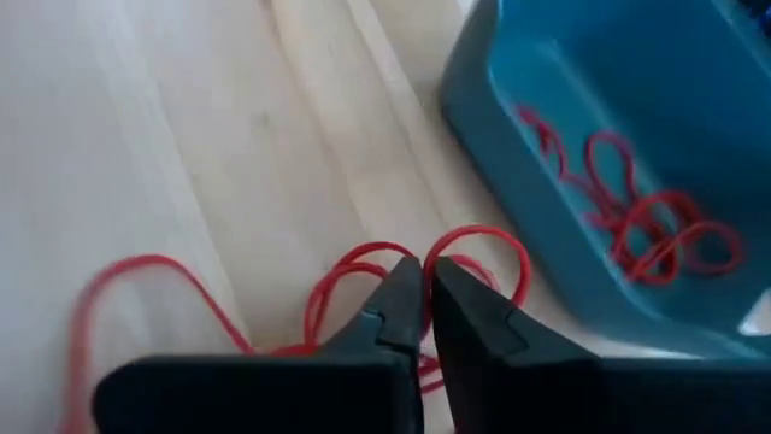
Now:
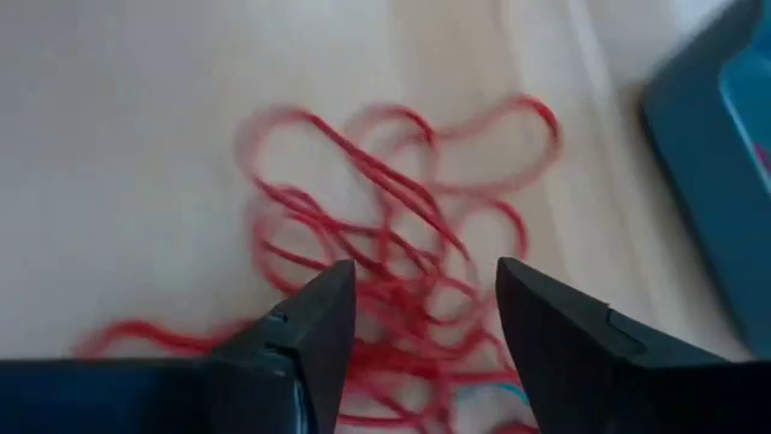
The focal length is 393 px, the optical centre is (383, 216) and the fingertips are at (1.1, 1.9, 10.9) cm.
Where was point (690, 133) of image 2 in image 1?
[483, 127]
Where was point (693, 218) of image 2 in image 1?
[509, 210]
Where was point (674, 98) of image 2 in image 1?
[462, 94]
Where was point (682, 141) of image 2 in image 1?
[480, 137]
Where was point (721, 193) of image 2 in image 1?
[521, 183]
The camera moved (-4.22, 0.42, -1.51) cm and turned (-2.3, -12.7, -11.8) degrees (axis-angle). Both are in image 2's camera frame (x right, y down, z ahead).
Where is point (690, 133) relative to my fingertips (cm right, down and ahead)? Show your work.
Match in image 1: (483, 127)
Lens distortion: small
Corrected for the turn = (483, 127) rotated by (2.3, 12.7, 11.8) degrees = (604, 135)
Shift in x = 604 - 690 = -86 px
Pixels from centre = 604 - 383 = 221 px
Depth = (focal length * move right - pixels from centre * move ahead) / shift = (393 * (-4.22) - 221 * (-1.51)) / (-86) = (-1658.46 - (-333.71)) / (-86) = -1324.75 / (-86) = 15.4 cm
Right of the camera: about 12.2 cm
Down from the camera: about -3.3 cm
From the fingertips = (right, down, depth) - fingertips = (12.2, -3.3, 15.4) - (1.1, 1.9, 10.9) = (11.1, -5.2, 4.5) cm
Between the fingers? no
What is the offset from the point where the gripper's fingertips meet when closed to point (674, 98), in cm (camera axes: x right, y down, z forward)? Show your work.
Match in image 1: (462, 94)
Lens distortion: small
Corrected for the turn = (462, 94) rotated by (2.3, 12.7, 11.8) degrees = (588, 96)
Shift in x = 588 - 674 = -86 px
Pixels from centre = 588 - 383 = 205 px
Depth = (focal length * move right - pixels from centre * move ahead) / shift = (393 * (-4.22) - 205 * (-1.51)) / (-86) = (-1658.46 - (-309.55)) / (-86) = -1348.91 / (-86) = 15.7 cm
Right of the camera: about 11.8 cm
Down from the camera: about -4.8 cm
From the fingertips = (right, down, depth) - fingertips = (11.8, -4.8, 15.7) - (1.1, 1.9, 10.9) = (10.7, -6.7, 4.8) cm
Between the fingers? no
